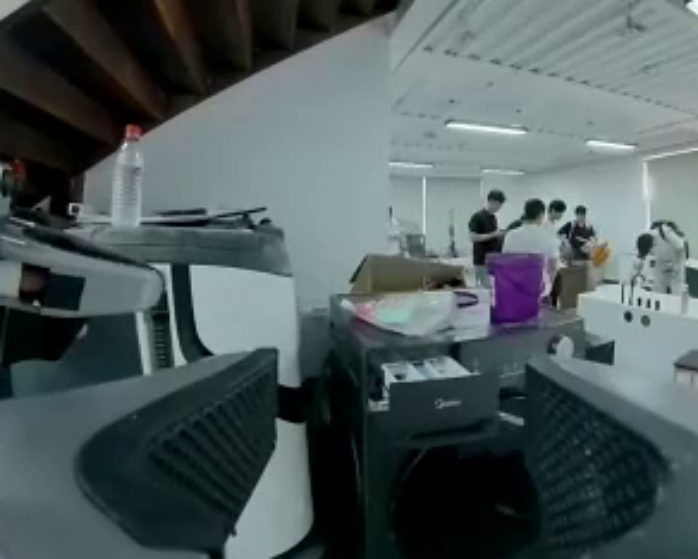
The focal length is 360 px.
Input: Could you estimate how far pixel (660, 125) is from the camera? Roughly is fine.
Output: about 10 ft
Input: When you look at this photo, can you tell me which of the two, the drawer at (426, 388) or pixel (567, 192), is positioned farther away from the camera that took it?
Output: pixel (567, 192)
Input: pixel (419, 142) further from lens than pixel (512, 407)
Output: yes
